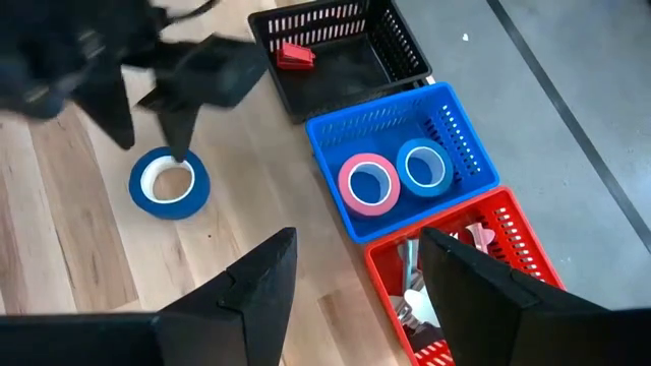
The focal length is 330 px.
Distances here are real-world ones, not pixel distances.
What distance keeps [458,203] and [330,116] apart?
13.5 centimetres

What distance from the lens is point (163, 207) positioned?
0.272m

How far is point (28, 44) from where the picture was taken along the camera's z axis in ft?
0.441

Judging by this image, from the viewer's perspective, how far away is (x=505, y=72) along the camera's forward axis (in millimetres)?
1545

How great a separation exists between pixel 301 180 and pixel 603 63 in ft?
6.824

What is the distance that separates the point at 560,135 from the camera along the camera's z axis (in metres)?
1.489

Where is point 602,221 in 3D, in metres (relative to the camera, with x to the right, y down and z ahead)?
(1.157, 0.153, 1.387)

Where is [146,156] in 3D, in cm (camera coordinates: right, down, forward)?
(-15.9, -2.5, 28.2)

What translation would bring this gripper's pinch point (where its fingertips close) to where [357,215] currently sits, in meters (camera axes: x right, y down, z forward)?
(0.014, 0.009, 0.197)

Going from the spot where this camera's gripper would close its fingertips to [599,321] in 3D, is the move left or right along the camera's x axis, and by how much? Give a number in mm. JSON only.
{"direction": "right", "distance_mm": 25}

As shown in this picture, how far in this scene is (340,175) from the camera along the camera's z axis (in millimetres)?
305

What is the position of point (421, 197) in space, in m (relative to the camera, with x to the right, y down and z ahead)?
(0.087, 0.012, 0.318)

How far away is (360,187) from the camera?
1.083 ft

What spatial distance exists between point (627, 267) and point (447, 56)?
1.171m

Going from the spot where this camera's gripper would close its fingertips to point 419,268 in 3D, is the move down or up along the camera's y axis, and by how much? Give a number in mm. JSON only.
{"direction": "down", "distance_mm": 60}

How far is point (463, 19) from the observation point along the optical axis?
5.275 ft

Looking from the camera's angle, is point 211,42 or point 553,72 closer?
point 211,42

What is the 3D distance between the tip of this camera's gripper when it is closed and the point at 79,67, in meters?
0.161

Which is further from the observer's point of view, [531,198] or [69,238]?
[531,198]

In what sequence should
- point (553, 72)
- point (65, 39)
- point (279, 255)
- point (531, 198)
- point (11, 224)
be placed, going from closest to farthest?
point (279, 255) < point (65, 39) < point (11, 224) < point (531, 198) < point (553, 72)

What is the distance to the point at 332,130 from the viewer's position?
0.308 m

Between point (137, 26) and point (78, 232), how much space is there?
0.188 m

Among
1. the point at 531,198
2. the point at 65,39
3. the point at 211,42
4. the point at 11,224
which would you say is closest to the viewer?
the point at 65,39

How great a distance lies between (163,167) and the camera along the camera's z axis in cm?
29.5

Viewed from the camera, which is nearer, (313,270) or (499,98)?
(313,270)

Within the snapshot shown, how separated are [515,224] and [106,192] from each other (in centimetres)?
37.0

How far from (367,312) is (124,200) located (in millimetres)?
241
